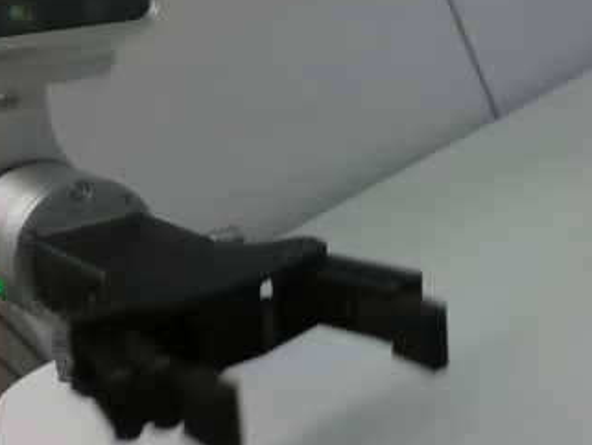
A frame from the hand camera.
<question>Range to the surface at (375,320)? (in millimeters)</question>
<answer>It's roughly 394 millimeters from the lens.</answer>
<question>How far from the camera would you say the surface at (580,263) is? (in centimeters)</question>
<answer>The depth is 60 centimeters.</answer>
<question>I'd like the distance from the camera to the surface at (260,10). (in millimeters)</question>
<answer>838 millimeters or so.</answer>
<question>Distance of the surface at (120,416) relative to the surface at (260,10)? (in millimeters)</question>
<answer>Straight line: 543 millimeters.</answer>
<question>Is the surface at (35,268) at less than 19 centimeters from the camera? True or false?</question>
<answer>false</answer>
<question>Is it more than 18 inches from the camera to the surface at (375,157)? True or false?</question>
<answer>true</answer>
